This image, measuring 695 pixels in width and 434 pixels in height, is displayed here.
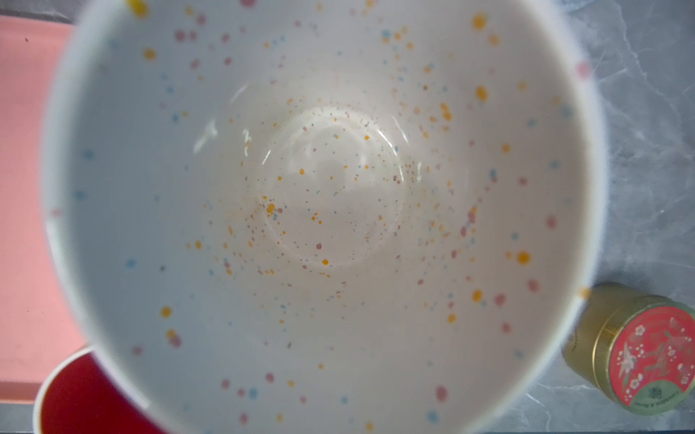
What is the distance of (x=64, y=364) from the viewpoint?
124 millimetres

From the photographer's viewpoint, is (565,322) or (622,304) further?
(622,304)

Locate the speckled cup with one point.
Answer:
(330,210)

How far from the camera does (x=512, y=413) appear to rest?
0.25 m

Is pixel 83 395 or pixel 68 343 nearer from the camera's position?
pixel 83 395

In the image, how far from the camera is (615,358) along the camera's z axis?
0.21 meters

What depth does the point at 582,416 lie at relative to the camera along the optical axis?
255mm

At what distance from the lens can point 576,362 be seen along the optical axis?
0.764 ft

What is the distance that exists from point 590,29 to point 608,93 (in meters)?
0.06

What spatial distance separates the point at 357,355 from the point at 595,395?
1.150 ft

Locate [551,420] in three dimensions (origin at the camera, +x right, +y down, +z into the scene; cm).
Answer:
(22.0, 20.4, 25.2)

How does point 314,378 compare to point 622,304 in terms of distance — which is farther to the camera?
point 622,304

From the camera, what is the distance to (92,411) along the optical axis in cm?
15.0

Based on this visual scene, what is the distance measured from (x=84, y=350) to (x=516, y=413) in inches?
14.08

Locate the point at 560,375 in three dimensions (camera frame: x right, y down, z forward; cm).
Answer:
(22.5, 15.8, 24.8)

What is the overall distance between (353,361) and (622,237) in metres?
0.33

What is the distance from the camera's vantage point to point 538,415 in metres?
0.25

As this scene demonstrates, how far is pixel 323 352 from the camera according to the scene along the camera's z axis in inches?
2.84
